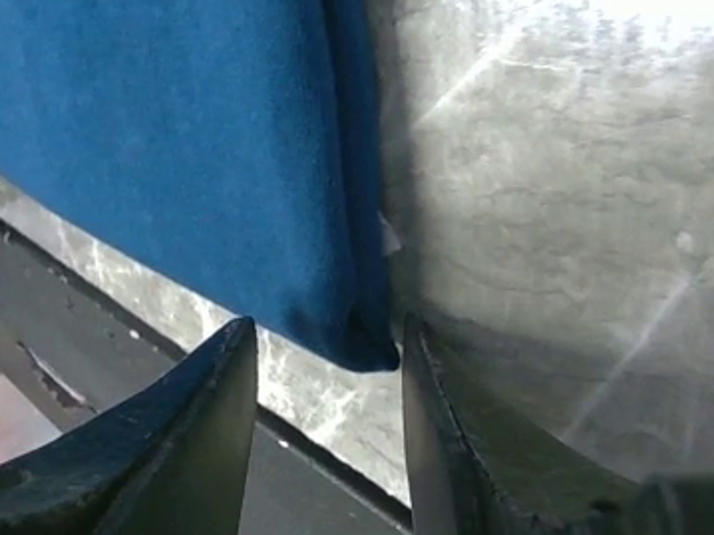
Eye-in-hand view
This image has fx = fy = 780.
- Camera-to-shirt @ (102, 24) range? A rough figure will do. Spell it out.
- one hundred sixty-five millimetres
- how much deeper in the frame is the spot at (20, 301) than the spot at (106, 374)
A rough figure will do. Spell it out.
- forty-six millimetres
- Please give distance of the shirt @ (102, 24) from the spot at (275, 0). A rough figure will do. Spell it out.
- sixty-one millimetres
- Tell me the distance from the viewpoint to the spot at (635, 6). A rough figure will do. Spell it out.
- eighty-nine millimetres
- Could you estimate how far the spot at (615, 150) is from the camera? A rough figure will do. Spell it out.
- one hundred millimetres
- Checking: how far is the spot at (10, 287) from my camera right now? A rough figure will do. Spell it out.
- three hundred fifty-three millimetres
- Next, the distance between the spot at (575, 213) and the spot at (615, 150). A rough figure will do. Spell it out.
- twelve millimetres
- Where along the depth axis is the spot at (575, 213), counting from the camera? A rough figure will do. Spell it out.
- one hundred nine millimetres
